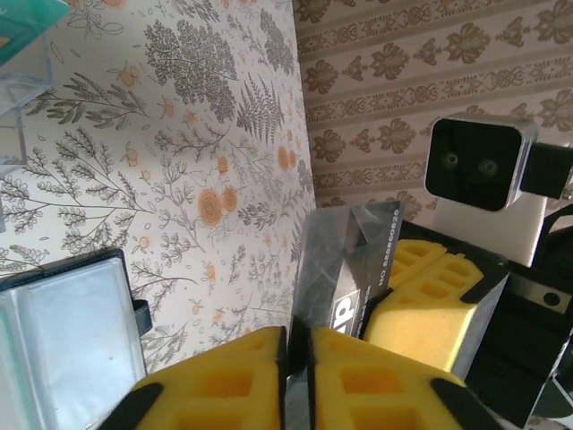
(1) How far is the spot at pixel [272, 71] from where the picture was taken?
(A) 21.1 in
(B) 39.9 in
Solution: A
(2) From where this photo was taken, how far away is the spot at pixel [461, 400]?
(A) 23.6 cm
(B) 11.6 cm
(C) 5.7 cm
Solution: C
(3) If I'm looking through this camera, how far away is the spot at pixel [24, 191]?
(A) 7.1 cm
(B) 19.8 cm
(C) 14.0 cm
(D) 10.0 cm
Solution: B
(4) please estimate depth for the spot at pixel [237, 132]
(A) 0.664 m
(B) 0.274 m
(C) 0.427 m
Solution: C
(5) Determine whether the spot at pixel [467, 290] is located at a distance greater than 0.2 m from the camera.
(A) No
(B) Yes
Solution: A
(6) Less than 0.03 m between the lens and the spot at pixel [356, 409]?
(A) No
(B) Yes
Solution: A
